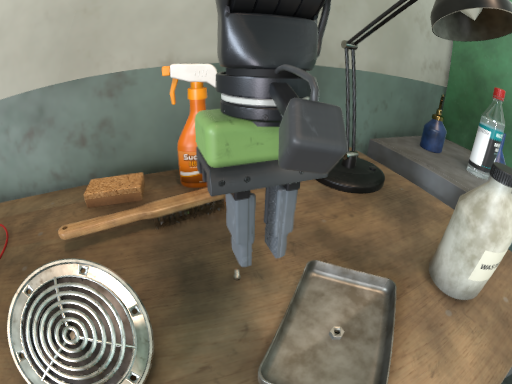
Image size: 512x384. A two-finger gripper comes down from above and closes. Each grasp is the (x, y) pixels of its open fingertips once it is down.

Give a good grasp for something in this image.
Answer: [[319, 328], [350, 342]]

